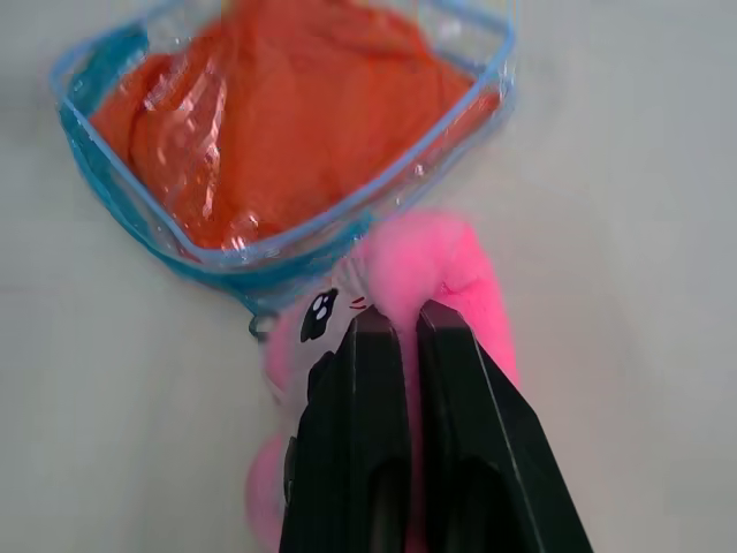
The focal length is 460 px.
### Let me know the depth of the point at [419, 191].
0.204 metres.

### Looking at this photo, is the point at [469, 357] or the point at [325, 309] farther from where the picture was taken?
The point at [325, 309].

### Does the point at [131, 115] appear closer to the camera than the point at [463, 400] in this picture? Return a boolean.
False

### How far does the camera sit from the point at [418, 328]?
0.080 metres.

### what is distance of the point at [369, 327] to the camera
0.077 metres.

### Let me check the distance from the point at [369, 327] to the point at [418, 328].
0.009 metres.

